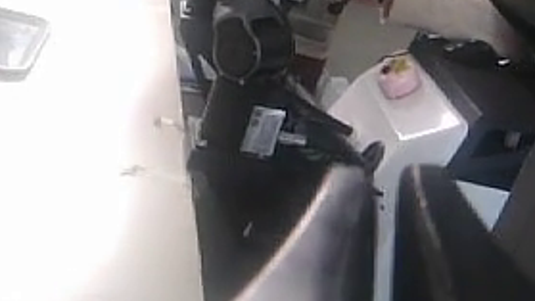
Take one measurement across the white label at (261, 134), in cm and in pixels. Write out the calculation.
Physical span ~ 5.3 cm
Opposite edges: (255, 157), (270, 107)
Span in pixels = sqrt((270 - 255)**2 + (157 - 107)**2) = 52 px
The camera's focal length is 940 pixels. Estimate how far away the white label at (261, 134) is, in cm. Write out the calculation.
Distance = focal length * physical span / span in pixels = 940 * 5.3 / 52 = 95.8 cm
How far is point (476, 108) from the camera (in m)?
0.977
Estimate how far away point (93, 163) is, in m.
0.848
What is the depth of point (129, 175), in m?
0.844
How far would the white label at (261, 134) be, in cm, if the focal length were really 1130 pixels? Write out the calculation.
Distance = focal length * physical span / span in pixels = 1130 * 5.3 / 52 = 115.2 cm
